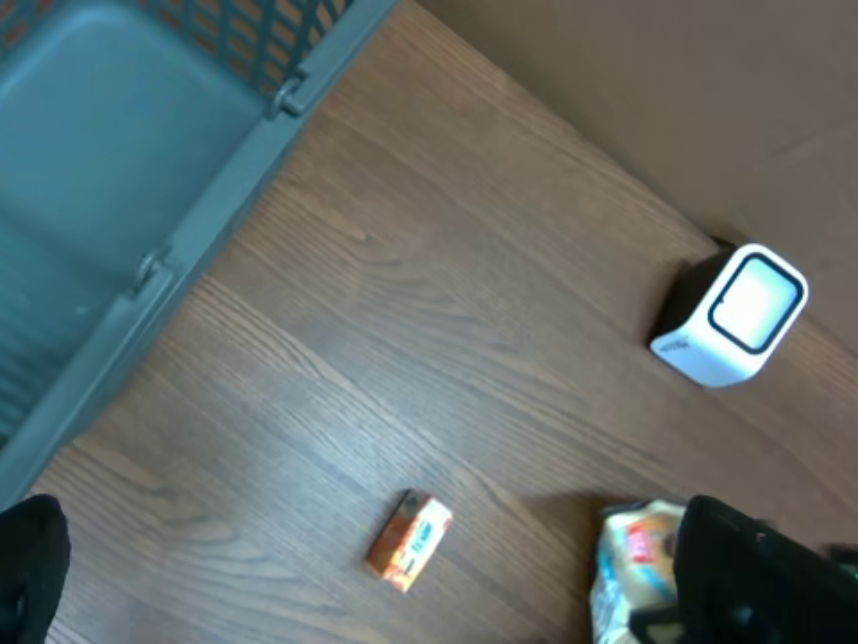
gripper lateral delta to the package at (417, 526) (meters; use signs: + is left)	-0.044
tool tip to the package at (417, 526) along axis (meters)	0.278
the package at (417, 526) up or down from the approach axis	down
